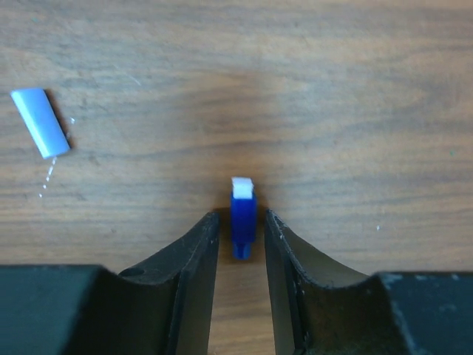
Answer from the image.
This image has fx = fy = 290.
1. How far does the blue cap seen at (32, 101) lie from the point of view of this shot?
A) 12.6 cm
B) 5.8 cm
A) 12.6 cm
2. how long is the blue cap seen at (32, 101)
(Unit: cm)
3.0 cm
